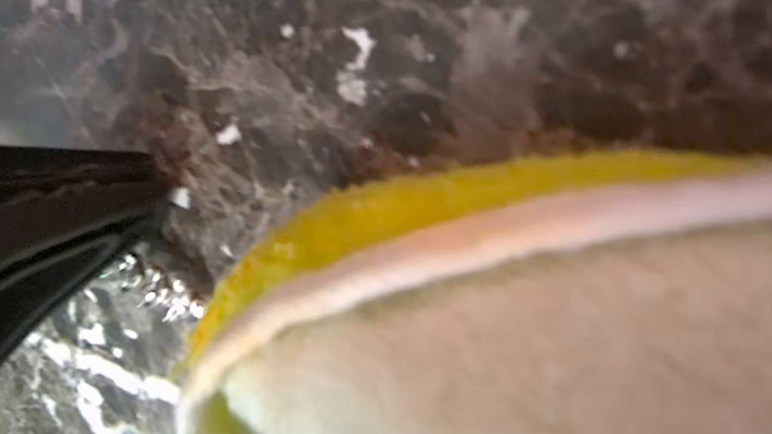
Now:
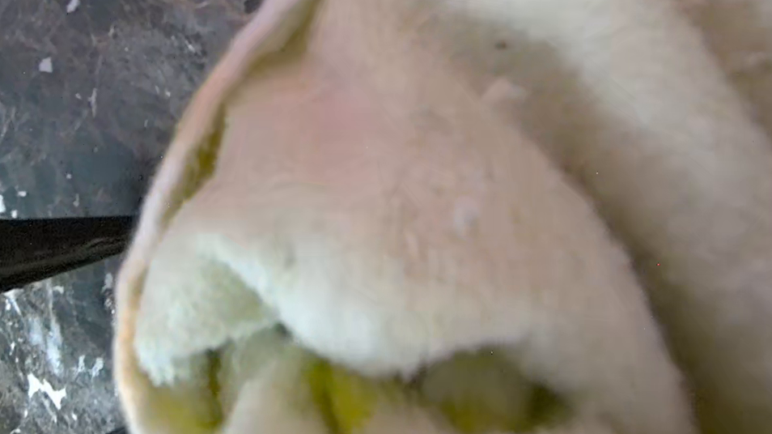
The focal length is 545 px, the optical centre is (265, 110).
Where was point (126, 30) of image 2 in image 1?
[312, 193]
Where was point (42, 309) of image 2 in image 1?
out of view
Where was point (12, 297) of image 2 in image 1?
out of view
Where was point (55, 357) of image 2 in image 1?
out of view
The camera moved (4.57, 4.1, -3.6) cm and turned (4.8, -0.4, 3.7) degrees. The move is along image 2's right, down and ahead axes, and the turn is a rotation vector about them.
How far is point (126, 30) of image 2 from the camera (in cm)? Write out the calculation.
Same point in image 1: (312, 193)
Lens distortion: small
With the camera's turn undone = (312, 193) rotated by (-4.8, 0.4, -3.7) degrees = (323, 237)
Disparity in y = 237 - 30 = 207 px
Pixels from centre = 237 - 110 = 127 px
Depth = (focal length * move down - pixels from centre * move ahead) / disparity = (545 * 4.1 - 127 * (-3.6)) / 207 = (2234.5 - (-457.2)) / 207 = 2691.7 / 207 = 13.0 cm
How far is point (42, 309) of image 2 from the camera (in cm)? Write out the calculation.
Same point in image 1: out of view, so can't triangulate
Estimated depth ~ 16.6 cm
